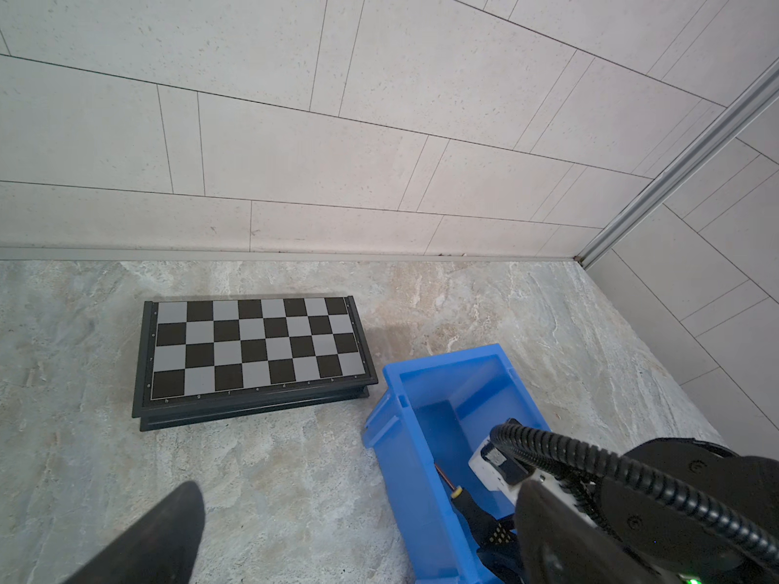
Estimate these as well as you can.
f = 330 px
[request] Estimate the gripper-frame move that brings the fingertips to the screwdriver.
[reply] 10.4 cm right / 19.7 cm down / 9.8 cm forward
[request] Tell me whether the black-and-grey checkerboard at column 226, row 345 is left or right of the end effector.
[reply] left
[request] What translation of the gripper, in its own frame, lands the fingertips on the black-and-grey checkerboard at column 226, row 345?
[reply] 14.9 cm left / 11.3 cm down / 23.4 cm forward
